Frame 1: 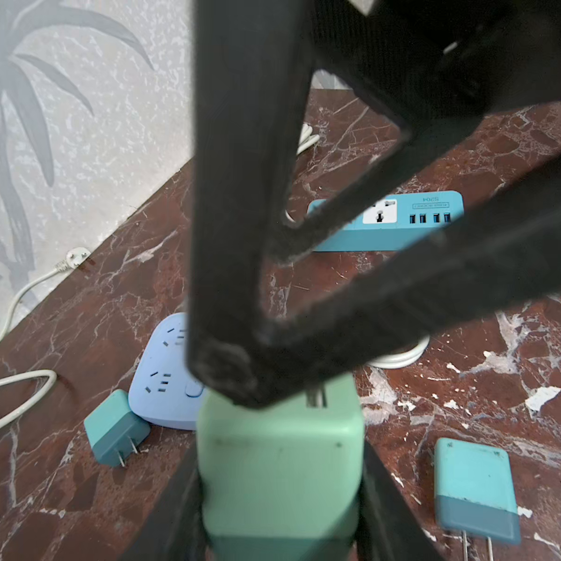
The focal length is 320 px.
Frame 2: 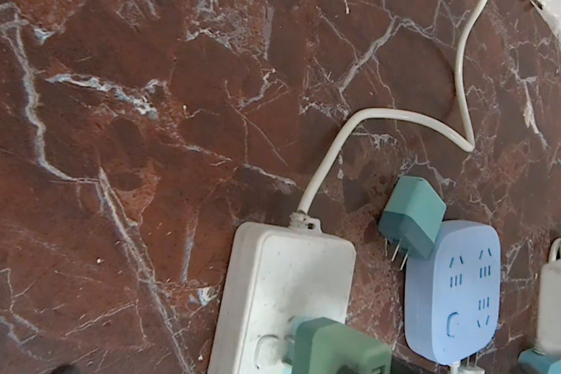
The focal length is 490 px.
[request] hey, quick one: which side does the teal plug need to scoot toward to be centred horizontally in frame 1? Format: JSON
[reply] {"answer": "right"}
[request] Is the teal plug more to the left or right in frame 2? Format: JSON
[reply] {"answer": "right"}
